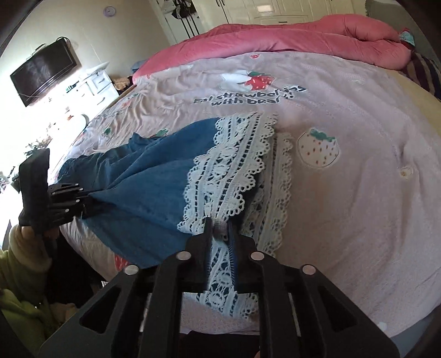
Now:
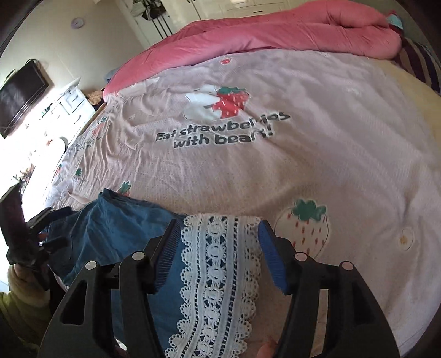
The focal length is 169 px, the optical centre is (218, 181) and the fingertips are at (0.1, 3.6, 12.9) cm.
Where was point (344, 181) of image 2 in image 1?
[348, 126]
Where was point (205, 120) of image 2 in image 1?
[238, 90]
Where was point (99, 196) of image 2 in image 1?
[129, 140]
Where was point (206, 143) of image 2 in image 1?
[240, 102]
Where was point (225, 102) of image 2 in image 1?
[255, 80]
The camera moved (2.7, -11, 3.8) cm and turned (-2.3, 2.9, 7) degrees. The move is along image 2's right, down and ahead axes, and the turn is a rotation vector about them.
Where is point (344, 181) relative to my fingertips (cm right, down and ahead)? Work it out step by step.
In image 1: (348, 126)
Lens distortion: too large to triangulate
Estimated depth ~ 14.9 cm
Right of the camera ~ 13.9 cm
Down from the camera ~ 0.0 cm
From the fingertips = (right, down, depth) - fingertips = (13.9, 0.0, 14.9) - (0.1, 3.6, 12.9) = (13.8, -3.6, 2.0) cm
If I closed now, would that point be between the fingertips? no
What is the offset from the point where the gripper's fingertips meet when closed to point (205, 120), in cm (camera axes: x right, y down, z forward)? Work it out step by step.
In image 1: (238, 90)
Lens distortion: too large to triangulate
Estimated depth ~ 29.7 cm
Right of the camera ~ -2.5 cm
Down from the camera ~ -11.3 cm
From the fingertips = (right, down, depth) - fingertips = (-2.5, -11.3, 29.7) - (0.1, 3.6, 12.9) = (-2.6, -14.9, 16.8) cm
If I closed now, would that point be between the fingertips? no
